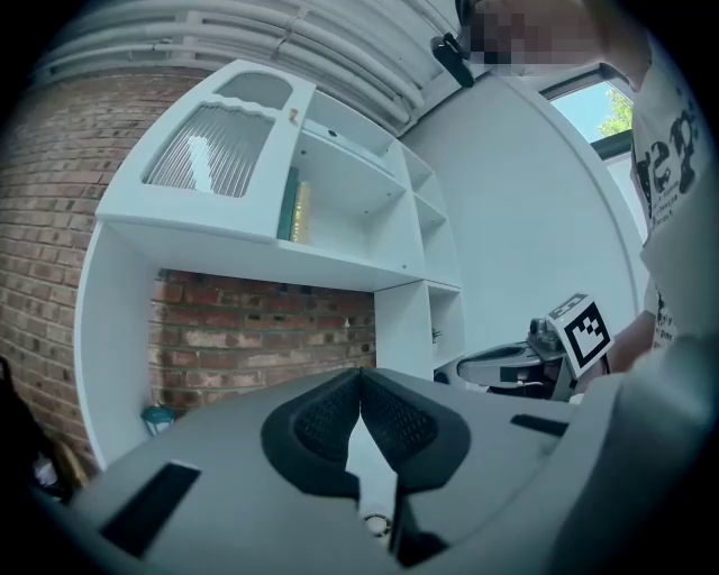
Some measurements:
d_depth(pixel (x=311, y=158), pixel (x=487, y=382)) ... 10.0 inches.
d_depth(pixel (x=399, y=358), pixel (x=240, y=211)) ... 12.6 inches.
d_depth(pixel (x=406, y=180), pixel (x=345, y=155)) ... 6.2 inches.
depth at pixel (x=327, y=293) ... 26.1 inches.
